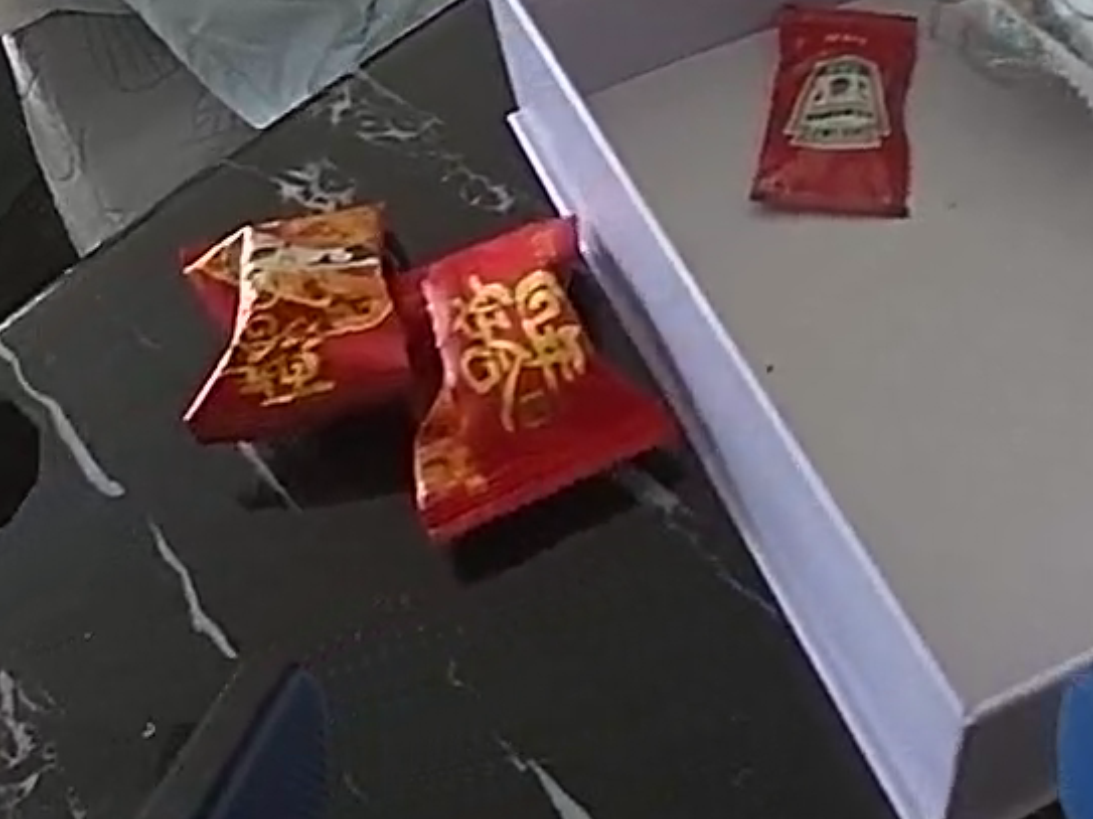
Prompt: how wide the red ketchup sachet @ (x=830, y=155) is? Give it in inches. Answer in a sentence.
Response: To fit around the red ketchup sachet @ (x=830, y=155), the fingers should spread 1.3 inches.

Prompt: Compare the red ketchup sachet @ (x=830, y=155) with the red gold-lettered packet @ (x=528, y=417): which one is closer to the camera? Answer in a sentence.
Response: Of the red gold-lettered packet @ (x=528, y=417) and the red ketchup sachet @ (x=830, y=155), the one nearer the lens is the red gold-lettered packet.

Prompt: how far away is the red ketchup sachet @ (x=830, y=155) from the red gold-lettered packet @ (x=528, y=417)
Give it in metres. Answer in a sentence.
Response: The red ketchup sachet @ (x=830, y=155) lies at a distance from the red gold-lettered packet @ (x=528, y=417) of about 0.102 metres.

